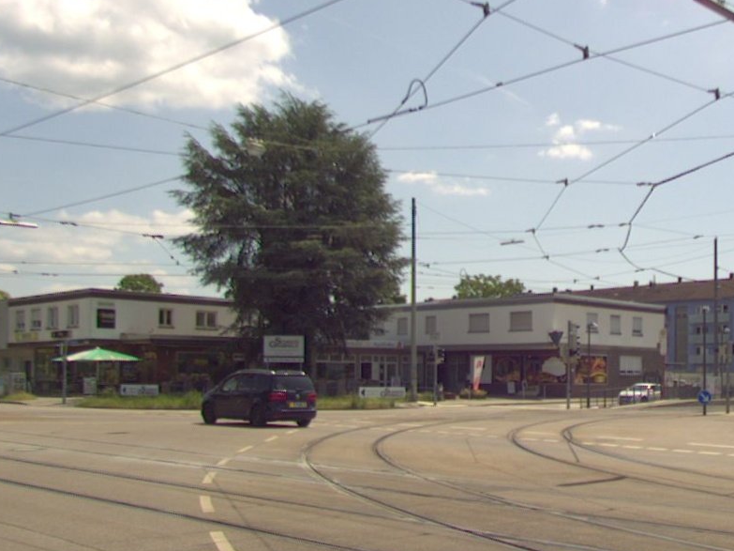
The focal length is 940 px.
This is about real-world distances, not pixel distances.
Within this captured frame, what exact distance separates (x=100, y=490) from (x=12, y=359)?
2860 inches

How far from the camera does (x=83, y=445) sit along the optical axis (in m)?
21.5

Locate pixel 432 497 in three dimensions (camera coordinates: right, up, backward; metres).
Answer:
(0.81, -2.65, -11.42)

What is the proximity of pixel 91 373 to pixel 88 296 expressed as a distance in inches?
357

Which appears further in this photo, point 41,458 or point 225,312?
point 225,312

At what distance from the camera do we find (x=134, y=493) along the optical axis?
489 inches

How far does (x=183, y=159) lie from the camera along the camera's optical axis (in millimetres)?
63184

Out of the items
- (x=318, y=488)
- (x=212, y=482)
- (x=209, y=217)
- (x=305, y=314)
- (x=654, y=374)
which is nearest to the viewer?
(x=318, y=488)

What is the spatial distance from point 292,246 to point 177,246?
31.1ft

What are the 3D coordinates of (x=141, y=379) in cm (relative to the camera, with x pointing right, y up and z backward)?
(-1510, -702, -6726)

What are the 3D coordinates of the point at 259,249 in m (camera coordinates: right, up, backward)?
(-6.73, 1.58, -63.21)

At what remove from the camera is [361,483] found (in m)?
13.2

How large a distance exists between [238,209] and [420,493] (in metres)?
45.6

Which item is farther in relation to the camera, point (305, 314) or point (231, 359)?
point (231, 359)

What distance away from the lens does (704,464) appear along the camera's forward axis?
15.9 metres

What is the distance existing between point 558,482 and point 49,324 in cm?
6351

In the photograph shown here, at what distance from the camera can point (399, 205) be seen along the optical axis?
2409 inches

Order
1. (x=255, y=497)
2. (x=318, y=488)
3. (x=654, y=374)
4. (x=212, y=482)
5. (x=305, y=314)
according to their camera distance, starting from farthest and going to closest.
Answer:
(x=654, y=374), (x=305, y=314), (x=212, y=482), (x=318, y=488), (x=255, y=497)

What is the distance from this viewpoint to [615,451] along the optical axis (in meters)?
19.2

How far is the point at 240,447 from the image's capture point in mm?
20439

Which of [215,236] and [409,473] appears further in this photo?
[215,236]

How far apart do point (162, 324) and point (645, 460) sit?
59.9m

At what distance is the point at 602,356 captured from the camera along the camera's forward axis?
66136 mm
